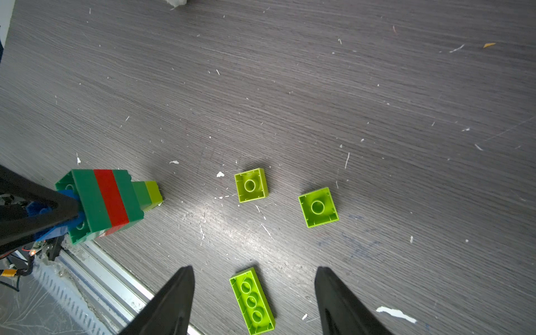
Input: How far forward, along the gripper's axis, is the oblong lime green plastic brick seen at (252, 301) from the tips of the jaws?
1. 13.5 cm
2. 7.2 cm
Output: 2.
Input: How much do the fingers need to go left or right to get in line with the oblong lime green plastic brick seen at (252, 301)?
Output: left 0.8 cm
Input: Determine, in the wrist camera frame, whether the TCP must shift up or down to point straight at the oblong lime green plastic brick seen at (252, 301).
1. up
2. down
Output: 2.
